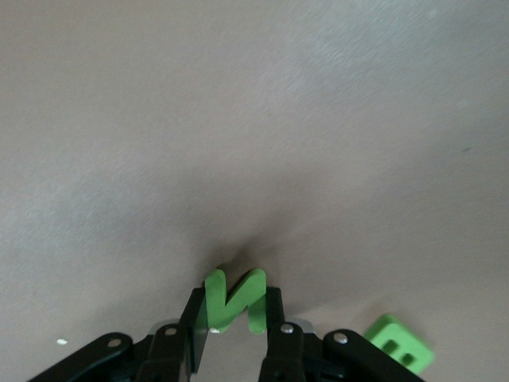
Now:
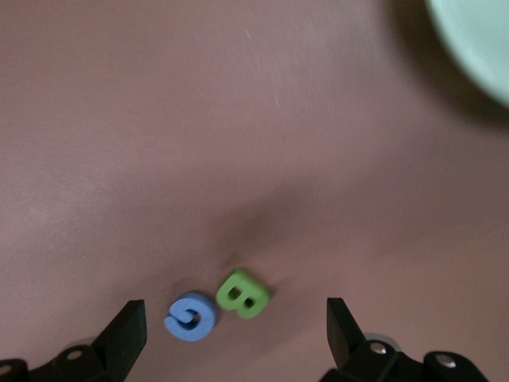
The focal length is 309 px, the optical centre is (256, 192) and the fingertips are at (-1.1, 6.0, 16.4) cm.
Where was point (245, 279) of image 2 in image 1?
[403, 331]
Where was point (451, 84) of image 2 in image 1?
out of view
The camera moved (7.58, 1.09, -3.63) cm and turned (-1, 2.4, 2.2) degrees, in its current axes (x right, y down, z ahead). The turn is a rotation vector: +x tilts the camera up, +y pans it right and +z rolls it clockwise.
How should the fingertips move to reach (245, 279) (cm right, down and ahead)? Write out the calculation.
Same point in image 1: (403, 331)
Lens distortion: small
Corrected for the turn = (403, 331) rotated by (1, -2.4, -2.2) degrees = (391, 317)
Shift in x = 391 − 245 = 146 px
Pixels from centre = 391 − 256 = 135 px
Depth = (focal length × move right − pixels from centre × move ahead) / shift = (309 × 7.58 − 135 × (-3.63)) / 146 = (2342.22 − (-490.05)) / 146 = 2832.27 / 146 = 19.4 cm
Right of the camera = (x − centre x) × depth / focal length = (245 − 256) × 19.4 / 309 = -0.7 cm
Down from the camera = (y − centre y) × depth / focal length = (279 − 192) × 19.4 / 309 = 5.5 cm
Offset = (right, down, depth) − fingertips = (-0.7, 5.5, 19.4) − (-1.1, 6.0, 16.4) = (0.4, -0.5, 3.0) cm
Between the fingers? no
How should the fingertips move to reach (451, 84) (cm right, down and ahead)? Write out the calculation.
Same point in image 1: out of view, so can't triangulate
Depth by eye ≈ 18.2 cm
Right of the camera = (x − centre x) × depth / focal length = (451 − 256) × 18.2 / 309 = 11.5 cm
Down from the camera = (y − centre y) × depth / focal length = (84 − 192) × 18.2 / 309 = -6.4 cm
Offset = (right, down, depth) − fingertips = (11.5, -6.4, 18.2) − (-1.1, 6.0, 16.4) = (12.6, -12.4, 1.8) cm
Between the fingers? no
